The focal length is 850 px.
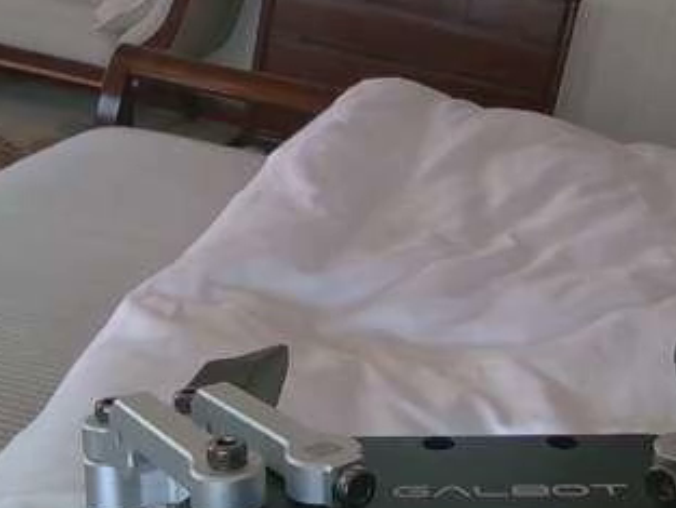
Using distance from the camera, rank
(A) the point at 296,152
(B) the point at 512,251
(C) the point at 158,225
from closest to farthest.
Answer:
(B) the point at 512,251, (A) the point at 296,152, (C) the point at 158,225

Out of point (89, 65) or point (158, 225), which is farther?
point (89, 65)

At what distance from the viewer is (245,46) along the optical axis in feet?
11.731

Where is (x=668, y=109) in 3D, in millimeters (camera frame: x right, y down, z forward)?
(1422, -619, 3494)

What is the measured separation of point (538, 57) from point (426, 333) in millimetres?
2555

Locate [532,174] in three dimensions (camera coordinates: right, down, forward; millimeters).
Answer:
(272, -112, 1166)

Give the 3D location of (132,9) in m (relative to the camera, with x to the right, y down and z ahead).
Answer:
(-0.721, -0.866, 3.036)

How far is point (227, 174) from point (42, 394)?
78.1cm

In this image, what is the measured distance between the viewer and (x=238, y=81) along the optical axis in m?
1.745

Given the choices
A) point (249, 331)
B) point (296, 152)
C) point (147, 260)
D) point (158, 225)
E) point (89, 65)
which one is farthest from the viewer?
point (89, 65)

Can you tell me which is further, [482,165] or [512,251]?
[482,165]

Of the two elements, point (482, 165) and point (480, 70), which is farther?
point (480, 70)

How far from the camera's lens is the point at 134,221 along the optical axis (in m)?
1.243

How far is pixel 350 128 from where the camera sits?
117.5cm

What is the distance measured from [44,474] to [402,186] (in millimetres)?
687

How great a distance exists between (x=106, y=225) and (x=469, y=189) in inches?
19.71

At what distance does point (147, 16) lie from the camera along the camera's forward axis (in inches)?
117.16

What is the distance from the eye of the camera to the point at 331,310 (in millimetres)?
700

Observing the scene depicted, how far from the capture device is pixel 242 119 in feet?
11.496

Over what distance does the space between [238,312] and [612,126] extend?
324.3 centimetres

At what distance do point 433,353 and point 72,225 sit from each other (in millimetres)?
673

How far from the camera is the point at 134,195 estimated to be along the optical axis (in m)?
1.353

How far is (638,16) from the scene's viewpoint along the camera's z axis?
3390mm
